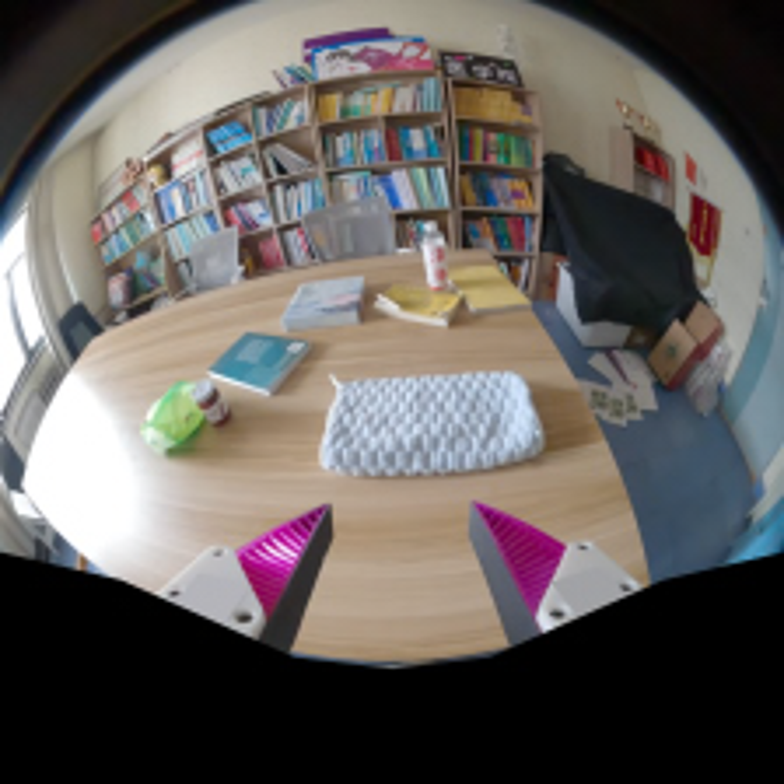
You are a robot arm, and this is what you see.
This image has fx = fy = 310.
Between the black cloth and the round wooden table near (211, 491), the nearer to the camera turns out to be the round wooden table.
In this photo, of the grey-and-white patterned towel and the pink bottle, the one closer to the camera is the grey-and-white patterned towel.
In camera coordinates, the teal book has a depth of 692 millimeters.
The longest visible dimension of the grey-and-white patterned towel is 345 millimeters.
